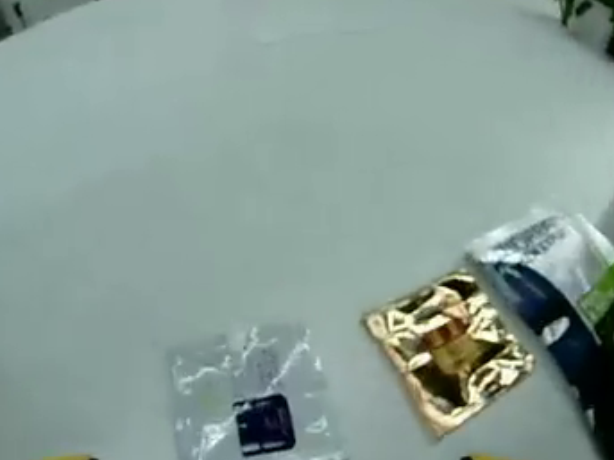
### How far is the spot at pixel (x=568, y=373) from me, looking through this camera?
around 14.7 cm

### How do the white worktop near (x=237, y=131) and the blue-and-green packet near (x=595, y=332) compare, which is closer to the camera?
the blue-and-green packet

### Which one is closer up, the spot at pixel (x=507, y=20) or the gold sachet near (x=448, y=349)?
the gold sachet near (x=448, y=349)

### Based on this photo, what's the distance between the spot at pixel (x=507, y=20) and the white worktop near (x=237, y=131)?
around 67.4 cm

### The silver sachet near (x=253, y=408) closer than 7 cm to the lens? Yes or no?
no

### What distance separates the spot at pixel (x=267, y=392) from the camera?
around 14.3 cm

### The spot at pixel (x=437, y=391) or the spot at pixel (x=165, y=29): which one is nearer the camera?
the spot at pixel (x=437, y=391)

